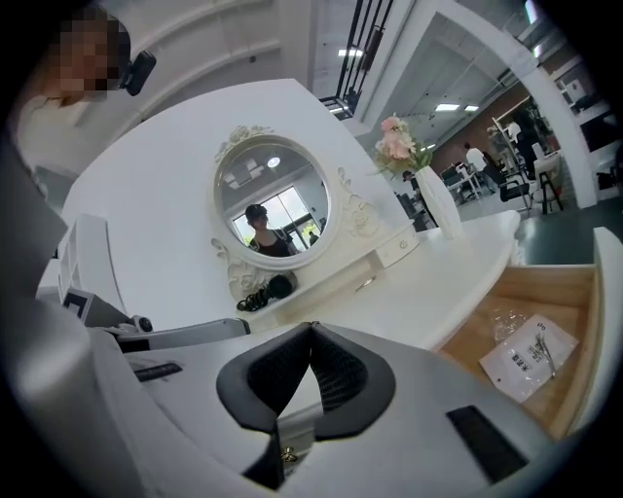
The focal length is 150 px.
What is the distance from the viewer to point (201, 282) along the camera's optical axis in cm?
50.3

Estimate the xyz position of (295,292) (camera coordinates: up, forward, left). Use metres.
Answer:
(-0.131, 0.419, 0.051)

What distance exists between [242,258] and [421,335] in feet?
1.800

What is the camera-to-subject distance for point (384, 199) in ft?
1.921

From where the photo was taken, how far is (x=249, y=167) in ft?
1.867

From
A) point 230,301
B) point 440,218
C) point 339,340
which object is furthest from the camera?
point 230,301

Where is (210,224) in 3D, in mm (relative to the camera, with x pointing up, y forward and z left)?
(95, 515, 408)

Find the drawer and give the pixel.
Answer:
(574, 285)

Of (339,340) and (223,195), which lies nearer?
(339,340)

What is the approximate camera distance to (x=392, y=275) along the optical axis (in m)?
0.374

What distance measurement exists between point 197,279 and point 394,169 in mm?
789

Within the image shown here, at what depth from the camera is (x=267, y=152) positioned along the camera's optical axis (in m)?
0.576

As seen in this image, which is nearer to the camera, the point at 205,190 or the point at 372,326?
the point at 372,326

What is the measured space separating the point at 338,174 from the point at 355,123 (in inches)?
112.03

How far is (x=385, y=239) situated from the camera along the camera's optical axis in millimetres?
431

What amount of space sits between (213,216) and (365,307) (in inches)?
24.20

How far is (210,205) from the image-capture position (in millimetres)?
518

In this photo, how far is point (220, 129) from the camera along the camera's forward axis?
54.5 centimetres
